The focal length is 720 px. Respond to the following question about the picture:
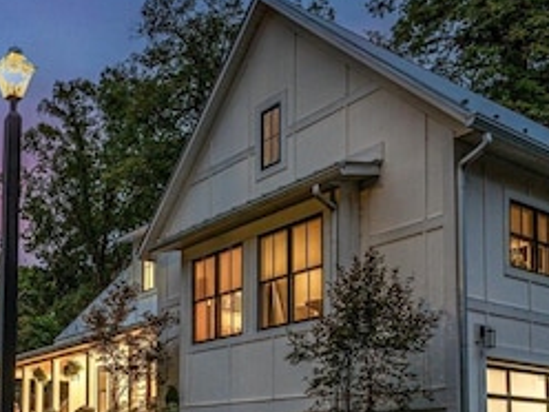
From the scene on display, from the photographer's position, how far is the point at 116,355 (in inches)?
653

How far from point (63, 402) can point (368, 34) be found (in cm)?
1691

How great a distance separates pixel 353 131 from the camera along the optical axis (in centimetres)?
1298

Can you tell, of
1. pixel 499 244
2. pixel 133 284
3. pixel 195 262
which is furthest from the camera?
pixel 133 284

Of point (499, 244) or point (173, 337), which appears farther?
point (173, 337)

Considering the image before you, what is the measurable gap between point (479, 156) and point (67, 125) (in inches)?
1109

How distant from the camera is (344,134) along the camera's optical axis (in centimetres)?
1315

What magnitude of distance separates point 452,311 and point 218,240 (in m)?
5.42

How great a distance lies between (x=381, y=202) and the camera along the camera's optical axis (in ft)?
40.2

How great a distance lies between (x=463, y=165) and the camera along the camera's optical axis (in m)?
11.3

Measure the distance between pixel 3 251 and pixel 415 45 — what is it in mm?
20728

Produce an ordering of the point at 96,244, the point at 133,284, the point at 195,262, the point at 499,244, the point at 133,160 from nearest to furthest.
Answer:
the point at 499,244 < the point at 195,262 < the point at 133,284 < the point at 133,160 < the point at 96,244

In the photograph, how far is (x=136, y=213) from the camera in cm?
3377

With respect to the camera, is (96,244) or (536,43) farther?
(96,244)

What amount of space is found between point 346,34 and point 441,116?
2817mm

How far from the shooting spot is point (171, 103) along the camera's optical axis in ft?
95.0

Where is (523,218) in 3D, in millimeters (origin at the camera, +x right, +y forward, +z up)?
(3877, 12722, -281)

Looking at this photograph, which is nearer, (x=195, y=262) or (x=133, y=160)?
(x=195, y=262)

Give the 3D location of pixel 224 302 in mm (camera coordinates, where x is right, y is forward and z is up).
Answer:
(-1021, 14461, -1948)

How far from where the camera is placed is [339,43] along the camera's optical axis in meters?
13.2

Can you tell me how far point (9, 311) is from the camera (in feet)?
21.5

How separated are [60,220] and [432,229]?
28413mm

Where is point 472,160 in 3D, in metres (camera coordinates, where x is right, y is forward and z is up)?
(2.77, 11.46, 0.59)
